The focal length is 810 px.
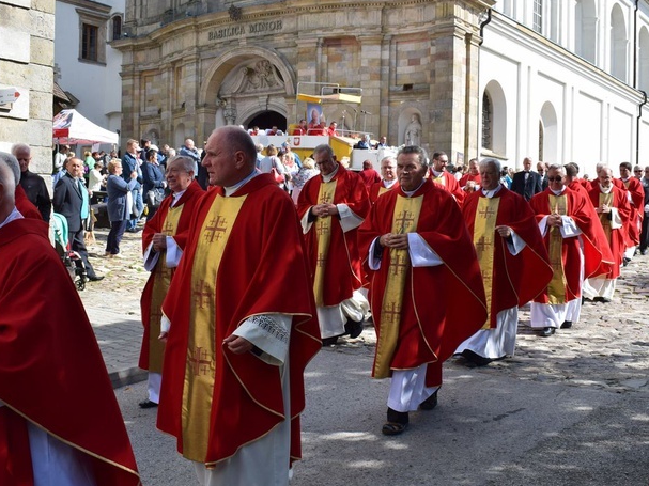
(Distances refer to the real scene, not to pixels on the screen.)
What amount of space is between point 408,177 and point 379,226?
535 mm

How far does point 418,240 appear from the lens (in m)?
5.91

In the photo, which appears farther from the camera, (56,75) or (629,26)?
(629,26)

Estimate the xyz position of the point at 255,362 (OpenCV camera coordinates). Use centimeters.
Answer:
(-33, 57, 387)

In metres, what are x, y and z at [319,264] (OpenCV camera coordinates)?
(-0.06, 0.23, 8.87)

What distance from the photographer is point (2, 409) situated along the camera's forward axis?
2650 mm

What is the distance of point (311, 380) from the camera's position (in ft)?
23.3

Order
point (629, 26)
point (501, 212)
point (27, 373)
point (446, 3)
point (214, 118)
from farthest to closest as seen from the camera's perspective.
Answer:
point (629, 26), point (214, 118), point (446, 3), point (501, 212), point (27, 373)

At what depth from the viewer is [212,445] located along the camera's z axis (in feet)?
12.6

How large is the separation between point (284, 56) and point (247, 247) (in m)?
24.4

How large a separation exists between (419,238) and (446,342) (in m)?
0.78

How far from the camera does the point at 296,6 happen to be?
2686 centimetres

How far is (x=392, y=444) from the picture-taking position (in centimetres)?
538

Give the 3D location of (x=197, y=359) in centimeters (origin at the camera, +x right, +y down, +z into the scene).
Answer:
(-65, 59, 410)

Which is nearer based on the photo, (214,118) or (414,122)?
(414,122)

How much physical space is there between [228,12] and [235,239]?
26.5m

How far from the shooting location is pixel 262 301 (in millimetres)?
3831

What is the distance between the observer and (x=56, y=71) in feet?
119

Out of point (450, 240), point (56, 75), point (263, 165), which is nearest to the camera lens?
point (450, 240)

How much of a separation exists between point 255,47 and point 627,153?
76.5ft

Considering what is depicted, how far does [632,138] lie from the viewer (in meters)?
43.5

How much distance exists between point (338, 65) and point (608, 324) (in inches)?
701

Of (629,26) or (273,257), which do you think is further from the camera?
(629,26)
